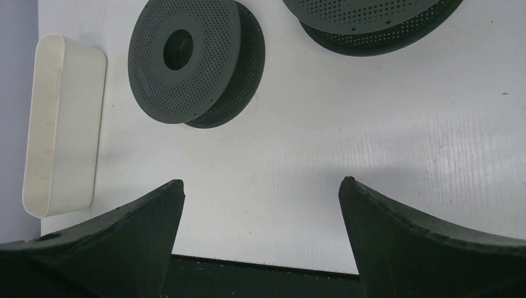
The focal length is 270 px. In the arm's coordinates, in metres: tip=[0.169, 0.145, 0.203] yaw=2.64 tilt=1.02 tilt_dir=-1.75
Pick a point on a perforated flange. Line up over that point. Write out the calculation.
Perforated flange: at (185, 43)
Going straight down, the gripper lands at: (334, 170)
Offset right in the image ≈ -0.196 m
Offset up in the image ≈ 0.181 m
Image right, in the arm's axes = (cos(yaw), sin(yaw)) = (cos(2.64), sin(2.64)) = (-0.877, 0.481)
Image up, in the arm's axes = (-sin(yaw), cos(yaw)) = (-0.481, -0.877)
Move = offset right · image right + offset up · image up = -0.196 · (-0.877, 0.481) + 0.181 · (-0.481, -0.877) = (0.085, -0.253) m
New position = tip + move = (0.169, 0.145) + (0.085, -0.253) = (0.254, -0.108) m
Length of the move = √(0.085² + (-0.253)²) = 0.267 m
Lined up to begin with (within 0.02 m)? 0.267 ≥ 0.02, so no
